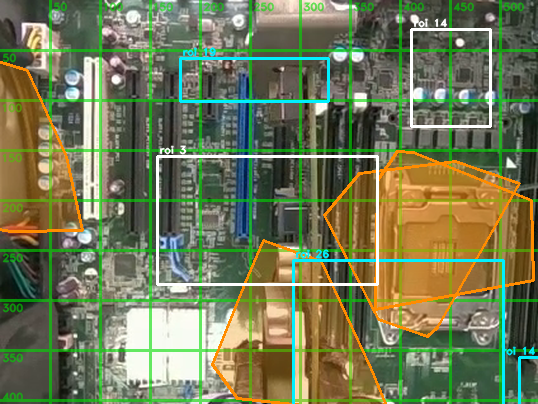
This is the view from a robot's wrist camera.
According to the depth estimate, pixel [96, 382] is 0.287 m from the camera.
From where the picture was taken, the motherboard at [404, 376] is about 0.296 m away.
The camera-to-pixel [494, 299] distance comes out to 0.294 m.
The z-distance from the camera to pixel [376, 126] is 0.287 m.
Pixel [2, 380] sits 0.202 m from the camera.
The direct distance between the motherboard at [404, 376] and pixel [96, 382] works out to 0.182 m.
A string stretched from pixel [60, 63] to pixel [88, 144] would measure 0.049 m.
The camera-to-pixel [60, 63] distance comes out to 0.276 m.
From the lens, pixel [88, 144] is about 0.270 m away.
